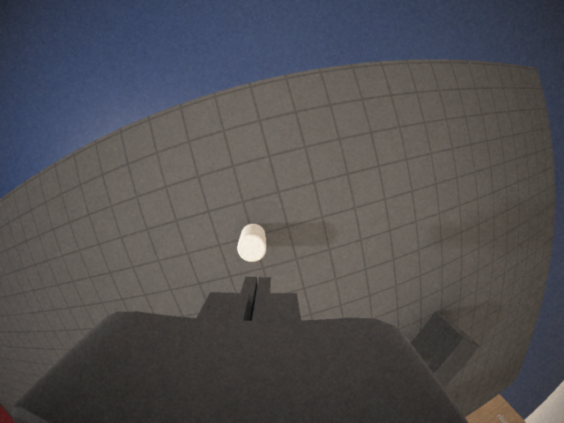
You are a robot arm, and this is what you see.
(1) Distance, the cylinder seen at 252,243 to the spot at 436,184? Roughly is fine.
Solution: 19 centimeters
(2) Does the spot at 285,249 lie beyond 11 centimeters of the camera?
Solution: yes
(3) which one closer to camera, the spot at 436,184 or the cylinder seen at 252,243?
Solution: the cylinder seen at 252,243
(4) What's the camera depth reading for the spot at 259,166? Roughly is fine.
Solution: 21 centimeters
(5) How far apart are the spot at 110,175 and the spot at 295,204 in real space, point to point? Roughly is fine.
Solution: 17 centimeters
(6) When you look at this picture and think about how far things are from the camera, which would you say is nearer, the spot at 110,175 or the spot at 92,64?
Solution: the spot at 110,175
(7) What distance separates the spot at 295,204 from the camera? Roughly is fine.
Solution: 22 centimeters
(8) i need the depth for the spot at 411,191
Roughly is fine.
Solution: 23 centimeters
